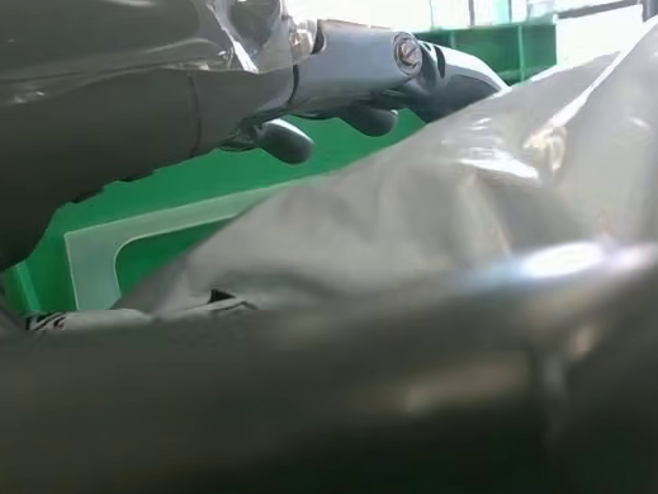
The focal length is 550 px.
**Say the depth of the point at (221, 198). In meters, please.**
0.253

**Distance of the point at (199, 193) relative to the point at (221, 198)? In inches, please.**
0.4

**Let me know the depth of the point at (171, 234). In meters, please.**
0.247

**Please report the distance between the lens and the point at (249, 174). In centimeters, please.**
25.6

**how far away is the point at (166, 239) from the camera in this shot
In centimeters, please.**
24.6

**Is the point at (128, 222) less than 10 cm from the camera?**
No.

